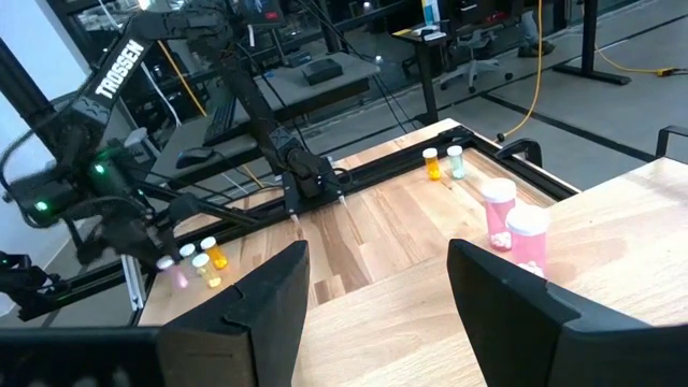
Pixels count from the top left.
How far into the scene is the spot at 440,226, counting from the camera, in meters? No need to be exact. Just the number. 0.6
In this picture, how far from the camera is the spot at 368,295, in meters? No need to be exact. Just the number. 0.3
dist the spot at 102,28 to the spot at 432,106, in meters? No need to be exact. Just the number. 2.9
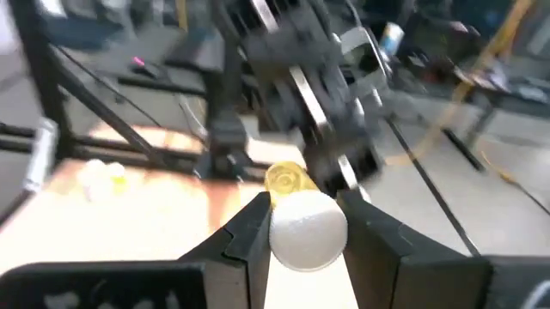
How far into the scene is the spot at 131,207, counting from the camera, in meters? No need to be exact. Just the number. 0.6
In this picture, how far from the camera is the spot at 403,212, in meters? No need to be exact. Just the number. 2.1
dist the spot at 261,254 to the spot at 459,188, in meters? No need to be exact. Just the number. 2.9
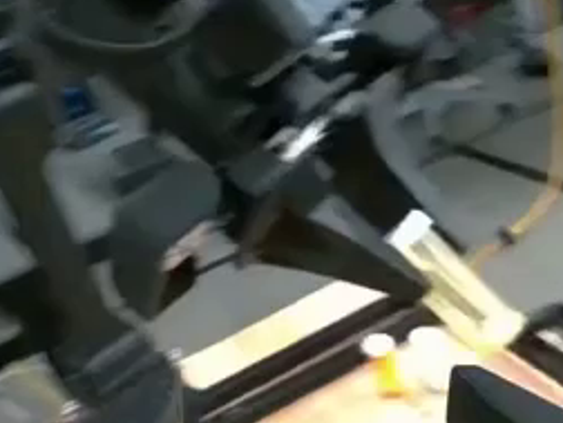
How far into the scene is the spot at 242,292, counting from the camera, in meters? No need to be exact. Just the number. 2.8
In this picture, how far from the camera is the spot at 479,151, in meters? No need to be exact. Just the number. 3.4
dist the spot at 191,146 to the spot at 519,180, in meters? No need to be exact. Just the number. 2.8
